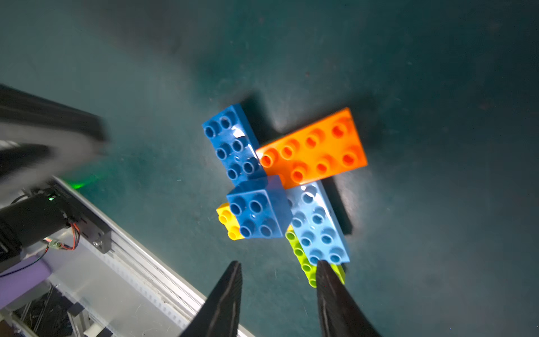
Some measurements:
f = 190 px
Q1. To reach the yellow brick at (227, 219) starting at the light blue brick at (317, 228), which would be the wrong way to move in the image, left or right? Answer in JSON.
A1. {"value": "right"}

Q2. If a robot asked for the rightmost of the yellow brick at (227, 219) and the orange brick at (321, 151) picked the yellow brick at (227, 219), did it make a mistake? Answer in JSON.
A2. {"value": "yes"}

